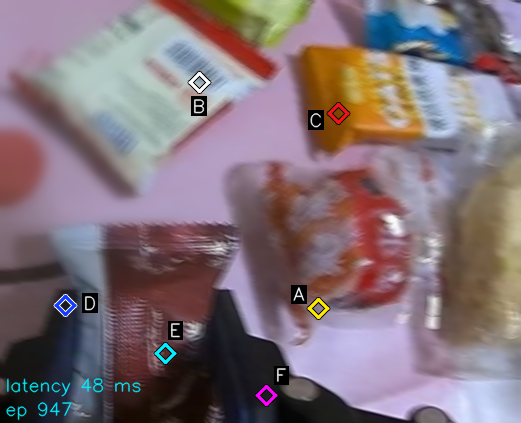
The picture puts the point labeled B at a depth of 7 inches.
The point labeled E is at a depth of 4 inches.
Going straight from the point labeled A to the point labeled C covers 3 inches.
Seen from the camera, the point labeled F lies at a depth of 3 inches.
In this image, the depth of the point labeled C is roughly 7 inches.
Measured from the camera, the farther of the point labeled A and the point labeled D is the point labeled A.
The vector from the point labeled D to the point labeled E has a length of 1 inch.
